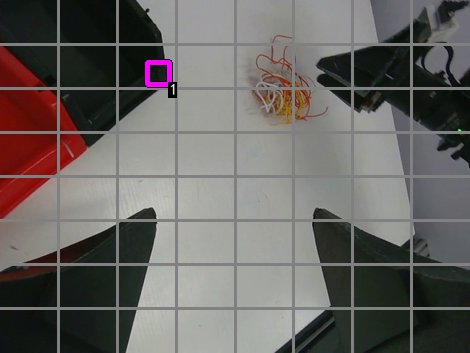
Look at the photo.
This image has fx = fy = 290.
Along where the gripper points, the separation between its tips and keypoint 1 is 0.208 meters.
